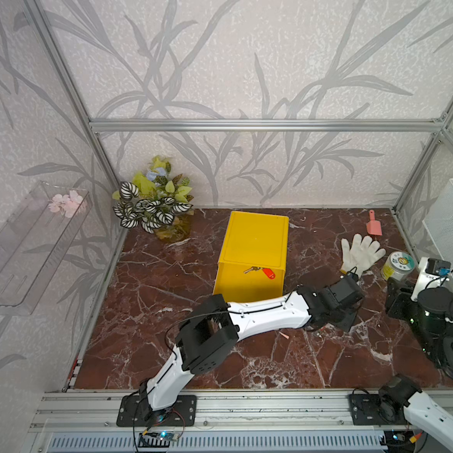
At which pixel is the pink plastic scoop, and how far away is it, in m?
(374, 228), 1.132 m
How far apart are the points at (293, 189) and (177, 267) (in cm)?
57.0
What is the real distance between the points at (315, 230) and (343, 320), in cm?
48.3
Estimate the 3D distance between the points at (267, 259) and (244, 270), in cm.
9.2
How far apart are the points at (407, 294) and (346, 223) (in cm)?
63.9
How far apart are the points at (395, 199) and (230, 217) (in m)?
0.781
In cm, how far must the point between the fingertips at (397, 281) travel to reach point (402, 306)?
10.4
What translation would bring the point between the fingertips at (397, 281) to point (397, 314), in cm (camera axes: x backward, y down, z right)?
8.1, 5.3, -4.2
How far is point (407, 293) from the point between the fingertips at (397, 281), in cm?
10.6
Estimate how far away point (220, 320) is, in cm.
53.3
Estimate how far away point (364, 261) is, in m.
1.054
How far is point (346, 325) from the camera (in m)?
0.732
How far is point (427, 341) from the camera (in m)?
0.492
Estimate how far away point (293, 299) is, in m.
0.592
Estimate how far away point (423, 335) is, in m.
0.503
